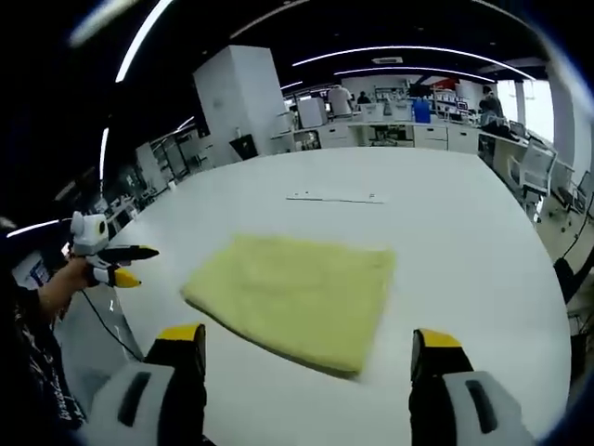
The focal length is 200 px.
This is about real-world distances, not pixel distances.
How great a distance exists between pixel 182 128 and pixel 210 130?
12.374 feet

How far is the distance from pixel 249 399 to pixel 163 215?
1064 mm

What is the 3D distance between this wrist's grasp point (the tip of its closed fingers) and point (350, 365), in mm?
120

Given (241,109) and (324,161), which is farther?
(241,109)

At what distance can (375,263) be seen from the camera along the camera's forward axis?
1.001ft

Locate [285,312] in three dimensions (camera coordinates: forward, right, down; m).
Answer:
(0.274, -0.031, 0.109)

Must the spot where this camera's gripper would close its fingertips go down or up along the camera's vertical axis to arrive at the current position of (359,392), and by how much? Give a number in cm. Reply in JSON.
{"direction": "down", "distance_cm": 11.5}

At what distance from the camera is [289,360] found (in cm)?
21.4

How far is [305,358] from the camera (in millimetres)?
212

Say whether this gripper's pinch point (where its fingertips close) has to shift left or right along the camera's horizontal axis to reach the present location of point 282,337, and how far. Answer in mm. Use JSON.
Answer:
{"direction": "left", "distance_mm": 44}

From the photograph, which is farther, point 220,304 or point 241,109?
point 241,109

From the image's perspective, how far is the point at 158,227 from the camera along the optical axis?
29.31 inches

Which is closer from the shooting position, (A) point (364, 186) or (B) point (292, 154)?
(A) point (364, 186)

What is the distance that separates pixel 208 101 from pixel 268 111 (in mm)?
1071

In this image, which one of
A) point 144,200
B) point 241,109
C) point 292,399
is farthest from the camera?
point 144,200

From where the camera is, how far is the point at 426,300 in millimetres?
229

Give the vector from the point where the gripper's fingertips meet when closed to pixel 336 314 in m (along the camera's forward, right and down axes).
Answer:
(0.126, 0.030, 0.049)

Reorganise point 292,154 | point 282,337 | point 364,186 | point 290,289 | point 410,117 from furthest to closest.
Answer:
point 410,117, point 292,154, point 364,186, point 290,289, point 282,337

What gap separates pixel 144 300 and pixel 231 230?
317 mm

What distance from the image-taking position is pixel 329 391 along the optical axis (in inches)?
6.74

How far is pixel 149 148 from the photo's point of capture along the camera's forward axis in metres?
4.214

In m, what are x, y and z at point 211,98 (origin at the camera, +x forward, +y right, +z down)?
(2.249, -1.521, -2.250)

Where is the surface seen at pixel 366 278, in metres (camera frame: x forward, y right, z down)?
(0.287, 0.092, 0.061)

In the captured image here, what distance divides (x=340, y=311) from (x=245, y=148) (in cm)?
270.3

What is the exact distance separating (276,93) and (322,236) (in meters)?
3.299

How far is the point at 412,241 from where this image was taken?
1.077ft

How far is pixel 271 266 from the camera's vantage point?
358mm
